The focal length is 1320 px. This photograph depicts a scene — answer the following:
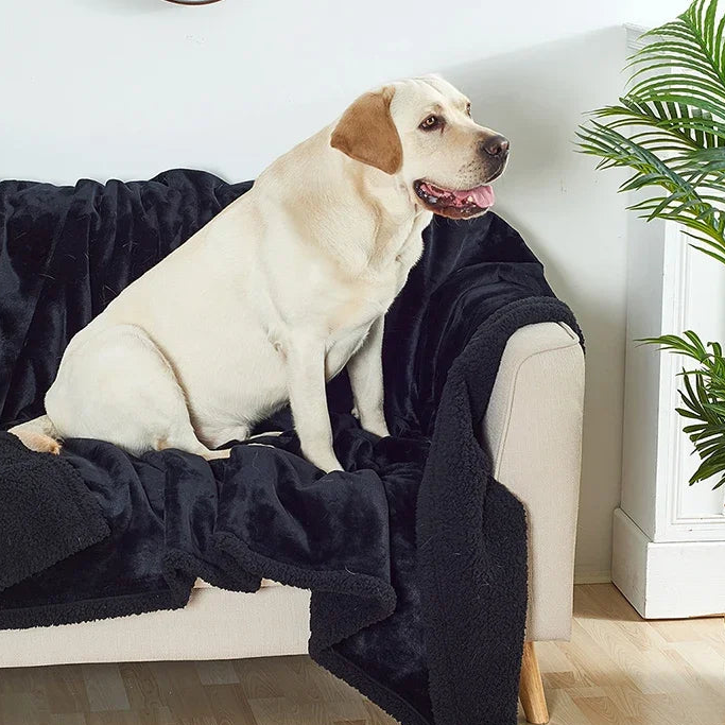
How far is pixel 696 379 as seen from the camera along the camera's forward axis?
241 centimetres

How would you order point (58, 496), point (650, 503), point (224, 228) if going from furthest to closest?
1. point (650, 503)
2. point (224, 228)
3. point (58, 496)

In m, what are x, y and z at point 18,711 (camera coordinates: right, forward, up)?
(-0.63, 2.40, -0.64)

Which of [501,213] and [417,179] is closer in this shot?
[417,179]

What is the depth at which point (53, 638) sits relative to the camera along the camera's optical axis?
2128 mm

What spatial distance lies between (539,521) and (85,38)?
144cm

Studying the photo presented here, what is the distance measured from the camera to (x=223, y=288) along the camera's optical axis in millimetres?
2435

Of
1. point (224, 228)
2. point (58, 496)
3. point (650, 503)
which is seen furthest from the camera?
point (650, 503)

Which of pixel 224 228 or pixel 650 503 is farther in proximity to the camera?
pixel 650 503

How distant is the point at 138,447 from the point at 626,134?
1.38m

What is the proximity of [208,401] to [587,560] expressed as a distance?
1.13 meters

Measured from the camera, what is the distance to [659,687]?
2528mm

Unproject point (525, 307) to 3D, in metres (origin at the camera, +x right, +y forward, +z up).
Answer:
(0.28, 2.28, 0.10)

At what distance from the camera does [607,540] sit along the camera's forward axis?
3.13 metres

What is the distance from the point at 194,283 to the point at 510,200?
0.88 metres

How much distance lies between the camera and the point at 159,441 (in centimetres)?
240

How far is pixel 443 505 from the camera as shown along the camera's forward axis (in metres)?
2.11

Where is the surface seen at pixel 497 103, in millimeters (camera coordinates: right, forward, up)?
(303, 2958, 581)

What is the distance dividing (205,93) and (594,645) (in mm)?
1440

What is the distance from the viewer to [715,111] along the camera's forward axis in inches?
86.0

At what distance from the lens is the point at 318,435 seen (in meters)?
2.37

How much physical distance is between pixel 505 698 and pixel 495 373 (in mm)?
536
